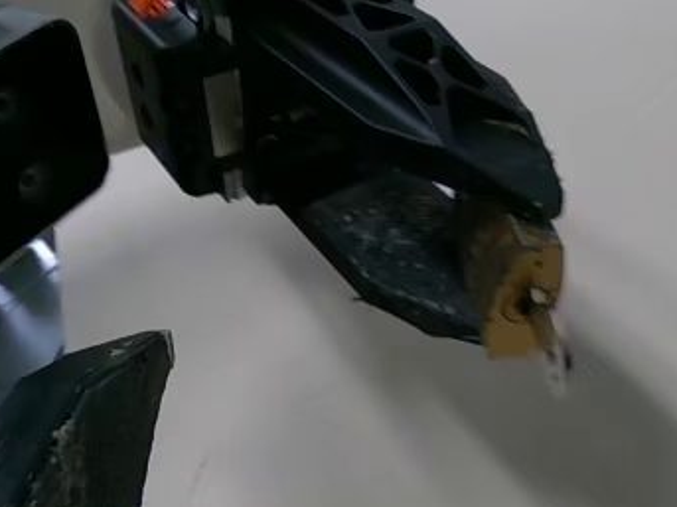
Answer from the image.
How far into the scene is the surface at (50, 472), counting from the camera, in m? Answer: roughly 0.066 m
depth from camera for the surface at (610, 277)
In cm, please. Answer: roughly 22.5 cm
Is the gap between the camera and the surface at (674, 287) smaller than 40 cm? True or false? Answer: true
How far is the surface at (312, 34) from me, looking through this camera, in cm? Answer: roughly 13.2 cm
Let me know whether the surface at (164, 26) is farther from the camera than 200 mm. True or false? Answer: false
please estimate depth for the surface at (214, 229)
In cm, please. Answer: roughly 31.9 cm
